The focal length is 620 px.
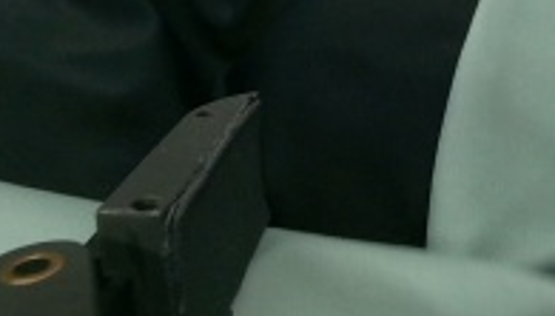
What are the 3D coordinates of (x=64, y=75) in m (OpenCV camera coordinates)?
(-0.065, -0.026, 0.208)

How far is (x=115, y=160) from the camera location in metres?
0.200

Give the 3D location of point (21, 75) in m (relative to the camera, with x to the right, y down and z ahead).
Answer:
(-0.078, -0.026, 0.210)

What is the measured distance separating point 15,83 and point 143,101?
0.039m

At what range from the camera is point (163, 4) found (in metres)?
0.217

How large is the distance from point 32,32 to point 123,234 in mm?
164

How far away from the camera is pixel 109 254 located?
75 millimetres

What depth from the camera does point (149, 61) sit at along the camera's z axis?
0.690 ft

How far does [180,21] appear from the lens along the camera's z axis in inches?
8.48

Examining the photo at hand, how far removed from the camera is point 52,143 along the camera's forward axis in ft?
0.662

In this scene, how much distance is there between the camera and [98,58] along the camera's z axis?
0.690 ft

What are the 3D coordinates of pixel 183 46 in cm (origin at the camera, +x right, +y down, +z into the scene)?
(-3.1, -3.8, 21.6)

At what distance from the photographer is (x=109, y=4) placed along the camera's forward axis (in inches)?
8.69

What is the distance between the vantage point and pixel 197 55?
21.4 cm
